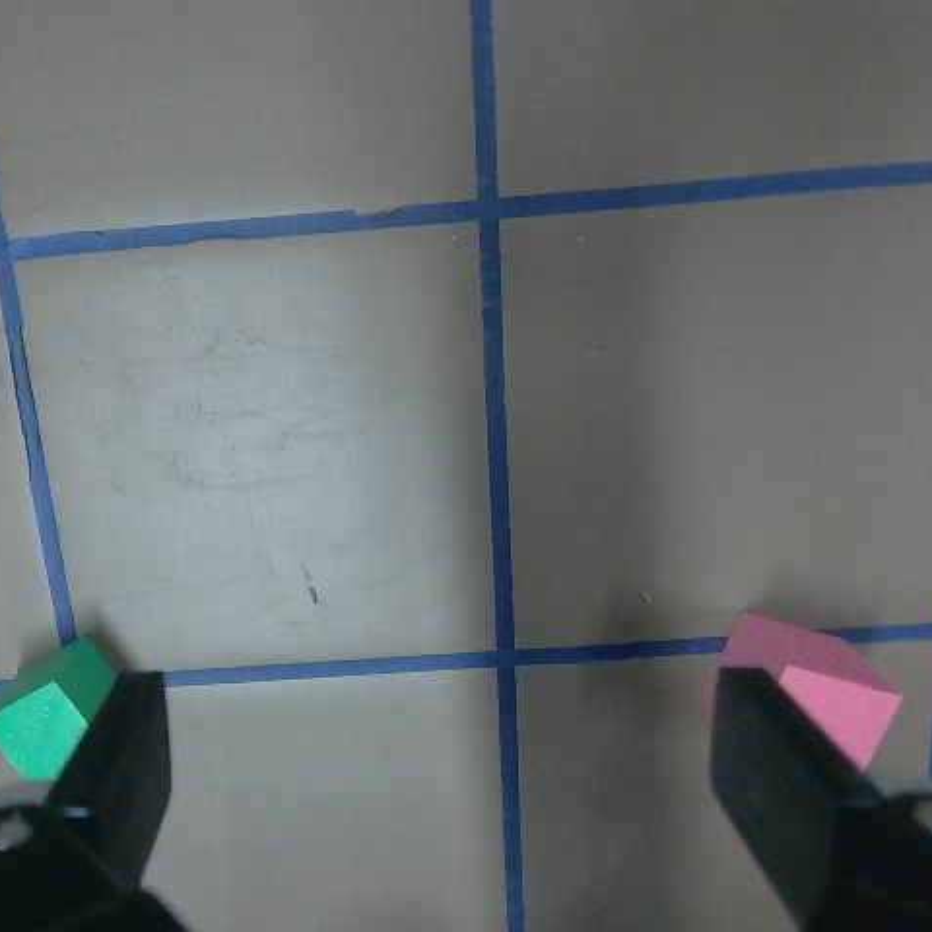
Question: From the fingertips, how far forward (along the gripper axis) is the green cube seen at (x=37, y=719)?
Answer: Around 266 millimetres forward.

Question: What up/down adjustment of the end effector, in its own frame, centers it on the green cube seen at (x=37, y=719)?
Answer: Move 148 millimetres down.

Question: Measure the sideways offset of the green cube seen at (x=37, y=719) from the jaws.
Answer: It comes to 186 millimetres to the left.

